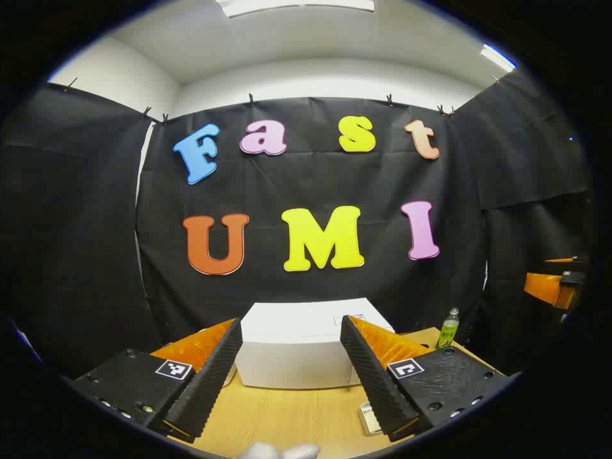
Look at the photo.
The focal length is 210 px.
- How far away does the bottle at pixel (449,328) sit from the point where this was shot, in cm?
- 49.1 centimeters
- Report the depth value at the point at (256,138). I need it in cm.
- 90.9 centimeters
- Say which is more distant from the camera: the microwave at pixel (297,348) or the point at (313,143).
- The point at (313,143)
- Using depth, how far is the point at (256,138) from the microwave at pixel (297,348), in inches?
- 39.7 inches
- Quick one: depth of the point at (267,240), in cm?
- 86.6 centimeters
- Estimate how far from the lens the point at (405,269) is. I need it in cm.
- 84.4 centimeters
